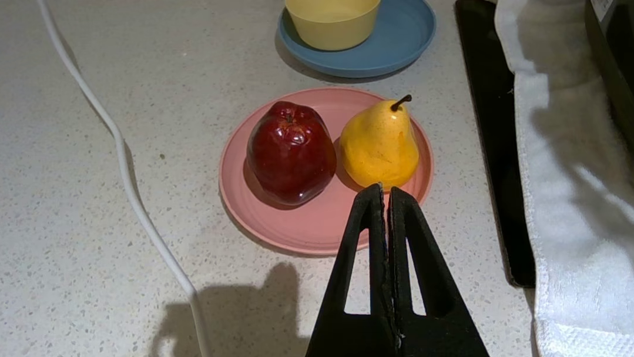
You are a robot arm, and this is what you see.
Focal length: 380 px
Can you estimate how wide the apple located at (291, 159) actually is?
A: 15 cm
B: 31 cm
C: 7 cm
D: 64 cm
-> C
Along the viewing direction, how far away is the pink plate located at (302, 230)?
A: 14 cm
B: 22 cm
C: 35 cm
D: 55 cm
-> C
Looking at this photo, what's the depth of the white towel located at (626, 250)?
A: 18 cm
B: 33 cm
-> B
